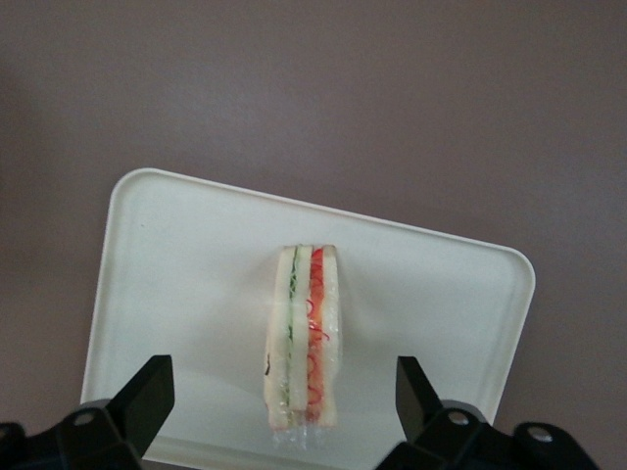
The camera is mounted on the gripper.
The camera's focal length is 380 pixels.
gripper advance to level with the tray at x=177, y=255 ... 0.177 m
the sandwich at x=305, y=343 along-axis offset from fingertips ... 0.122 m
Image vertical correction to aim the fingers at the tray at x=177, y=255 ... up
the tray at x=177, y=255 lateral position vs fingertips ... 0.109 m left
